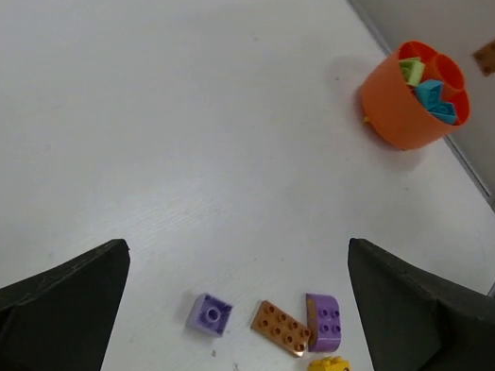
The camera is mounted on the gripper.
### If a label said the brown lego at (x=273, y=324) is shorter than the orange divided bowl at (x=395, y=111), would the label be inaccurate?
No

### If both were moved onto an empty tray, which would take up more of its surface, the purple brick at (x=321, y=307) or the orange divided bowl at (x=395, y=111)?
The orange divided bowl

